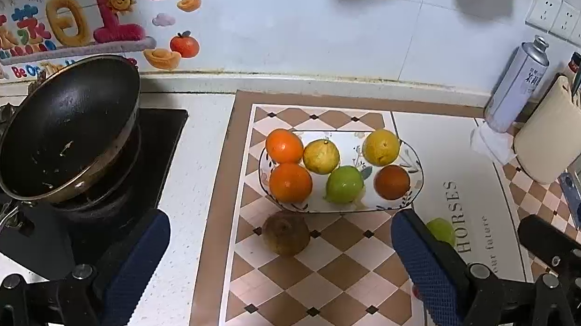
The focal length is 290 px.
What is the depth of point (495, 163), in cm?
47.2
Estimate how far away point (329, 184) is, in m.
0.409
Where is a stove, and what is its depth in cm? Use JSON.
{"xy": [93, 228], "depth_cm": 38.3}
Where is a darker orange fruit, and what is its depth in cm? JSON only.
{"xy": [283, 145], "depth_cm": 43.1}
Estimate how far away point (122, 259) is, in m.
0.075
